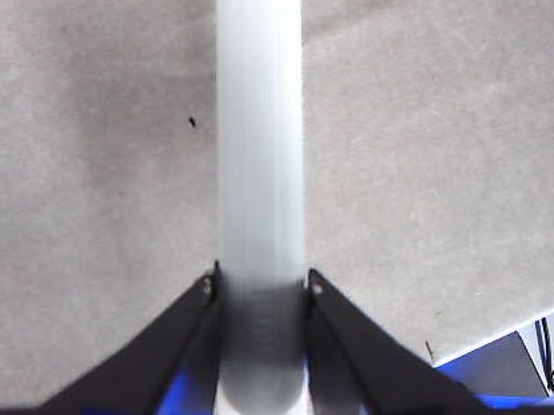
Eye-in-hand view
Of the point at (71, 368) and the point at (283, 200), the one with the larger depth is the point at (71, 368).
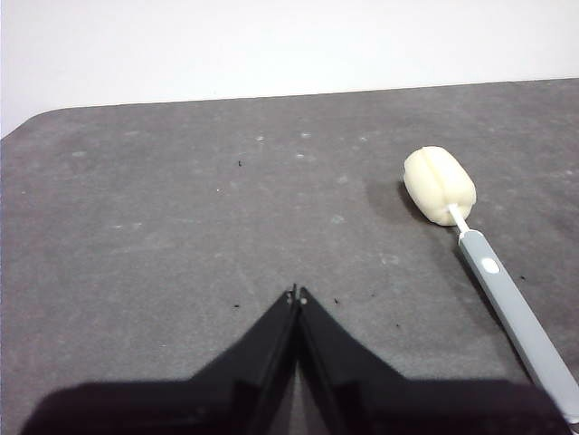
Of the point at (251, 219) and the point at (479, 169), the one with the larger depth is the point at (479, 169).
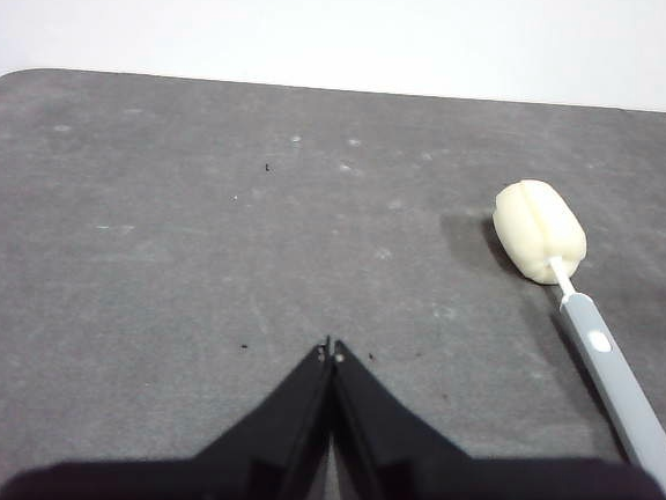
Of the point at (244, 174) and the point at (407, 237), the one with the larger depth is the point at (244, 174).
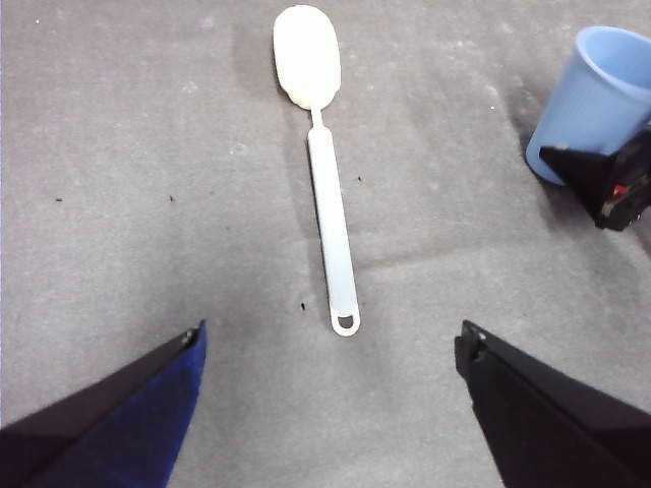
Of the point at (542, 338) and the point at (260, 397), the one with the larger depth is the point at (542, 338).
